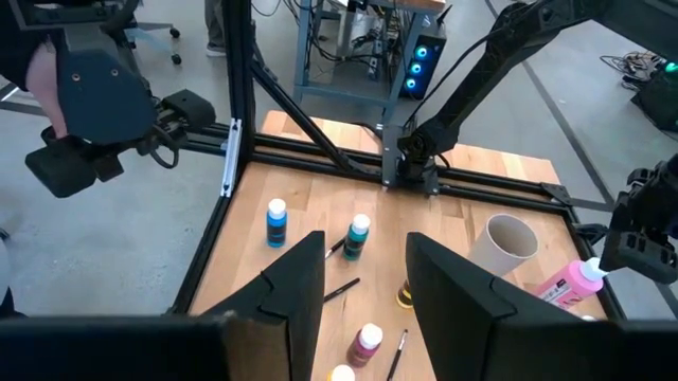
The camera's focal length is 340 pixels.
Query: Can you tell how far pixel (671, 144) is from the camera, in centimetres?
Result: Looks like 269.9 centimetres.
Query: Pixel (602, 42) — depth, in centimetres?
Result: It's roughly 399.6 centimetres from the lens.
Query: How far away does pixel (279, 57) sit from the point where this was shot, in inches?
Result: I'd estimate 102.1 inches.
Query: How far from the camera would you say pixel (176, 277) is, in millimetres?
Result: About 1420 millimetres from the camera.
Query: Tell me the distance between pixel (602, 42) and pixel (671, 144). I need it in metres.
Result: About 1.936 metres apart.
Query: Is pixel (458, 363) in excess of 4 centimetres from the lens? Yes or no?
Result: Yes
